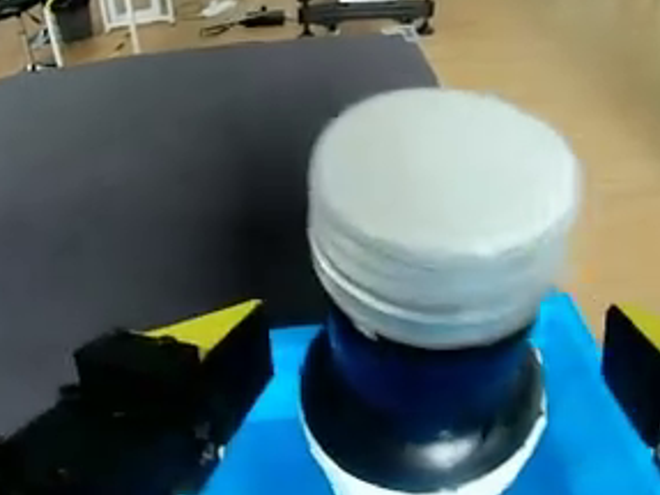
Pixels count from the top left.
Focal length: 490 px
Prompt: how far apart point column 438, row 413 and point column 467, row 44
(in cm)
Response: 234.8 cm

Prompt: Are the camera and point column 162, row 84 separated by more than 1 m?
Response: No

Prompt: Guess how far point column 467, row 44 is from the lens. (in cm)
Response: 211.6 cm

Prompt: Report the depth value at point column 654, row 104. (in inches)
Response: 66.5 in

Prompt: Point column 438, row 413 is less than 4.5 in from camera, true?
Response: Yes

